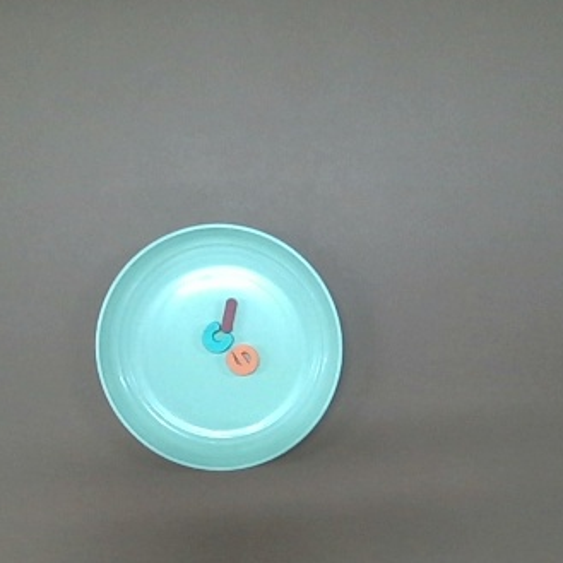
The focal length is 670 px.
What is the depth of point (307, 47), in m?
0.523
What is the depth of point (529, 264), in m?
0.538
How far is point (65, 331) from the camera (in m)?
0.556
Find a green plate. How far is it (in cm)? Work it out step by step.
Position in the image: (168, 367)
Endpoints: (96, 347), (341, 347)
Apparent size = 341 - 96 = 245 px
Physical size ≈ 19.6 cm
Distance from the camera = focal length * physical size / apparent size = 670 * 19.6 / 245 = 53.6 cm
